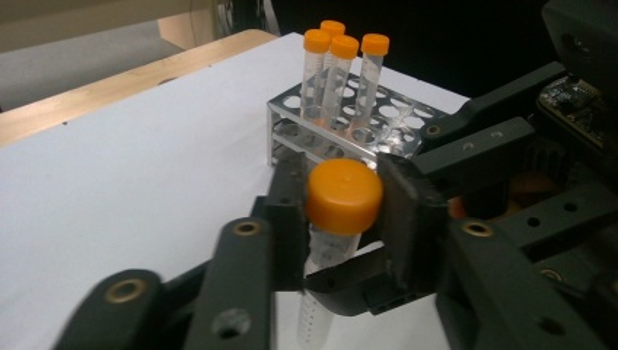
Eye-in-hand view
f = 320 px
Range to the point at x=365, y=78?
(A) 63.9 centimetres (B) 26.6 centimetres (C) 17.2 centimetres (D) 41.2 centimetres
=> B
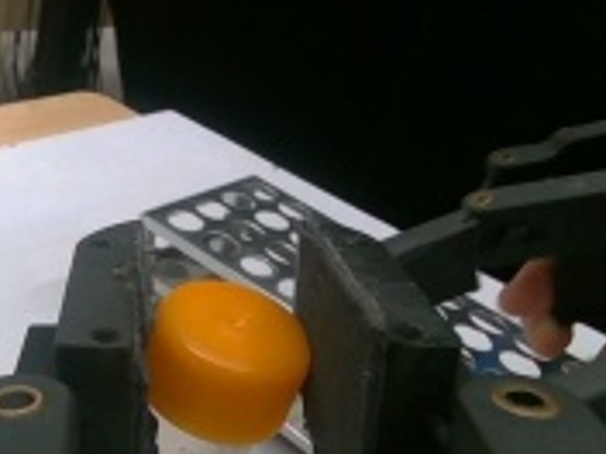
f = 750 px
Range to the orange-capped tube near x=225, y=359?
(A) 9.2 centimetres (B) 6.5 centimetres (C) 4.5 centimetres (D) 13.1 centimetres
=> A
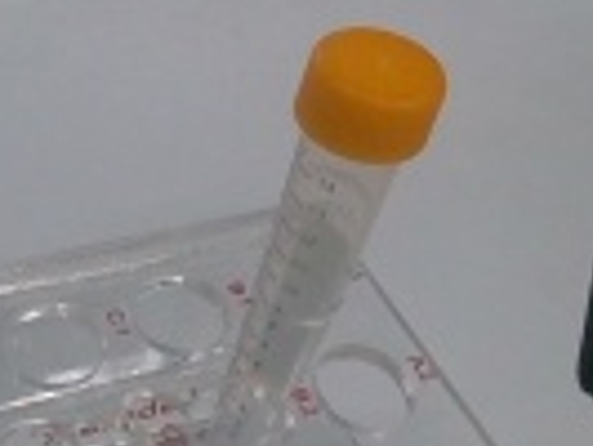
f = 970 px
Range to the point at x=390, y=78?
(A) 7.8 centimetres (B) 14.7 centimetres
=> B
